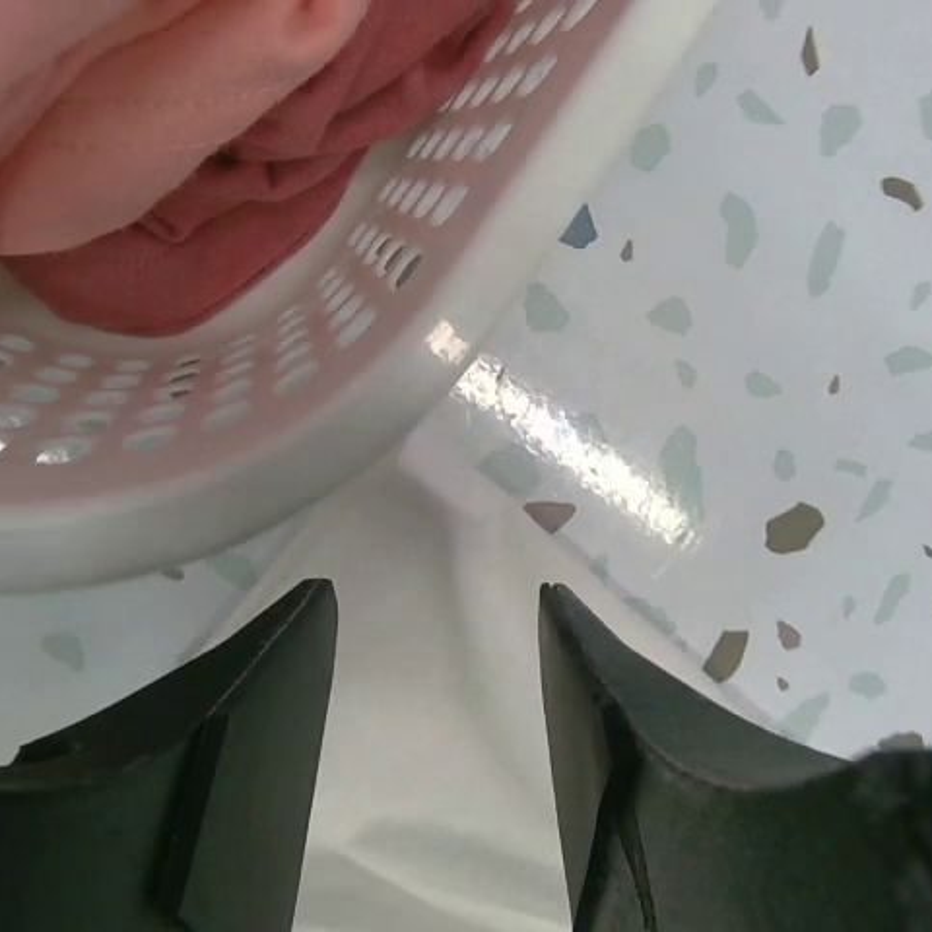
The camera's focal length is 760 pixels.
Which direction in the image should the cloth at (150, 280) move to be in line with the gripper? Say right or left.
Options: right | left
right
Which sideways direction is toward the white basket at (30, 451) for the gripper, left or right?
Options: left | right
left
If the camera-carrying gripper advances 6.6 centimeters, do the fingertips stop short of the point even with the cloth at (150, 280)?
Options: No | Yes
No
Measured from the white basket at (30, 451), is the cloth at (150, 280) up or down in the camera frame?
Options: up | down
up
